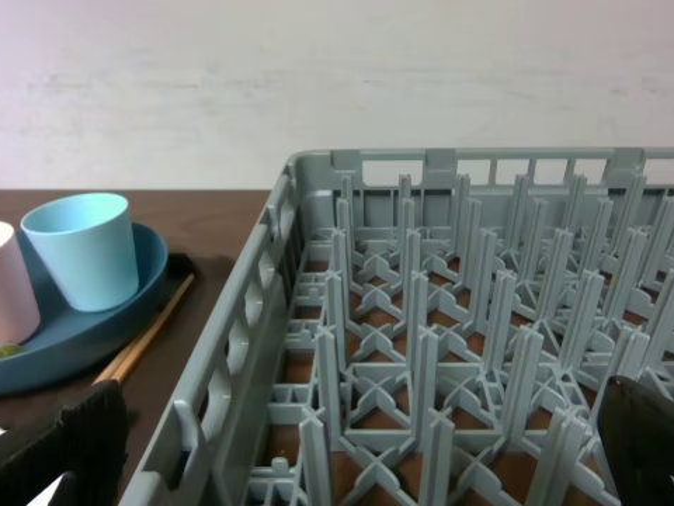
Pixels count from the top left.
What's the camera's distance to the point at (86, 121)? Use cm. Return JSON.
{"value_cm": 61.0}
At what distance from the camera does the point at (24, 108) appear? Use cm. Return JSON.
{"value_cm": 61.1}
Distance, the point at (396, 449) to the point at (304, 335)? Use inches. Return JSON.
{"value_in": 4.9}
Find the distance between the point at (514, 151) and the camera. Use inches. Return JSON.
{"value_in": 17.2}
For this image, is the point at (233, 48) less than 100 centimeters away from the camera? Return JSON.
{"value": true}
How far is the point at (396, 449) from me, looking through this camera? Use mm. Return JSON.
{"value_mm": 264}
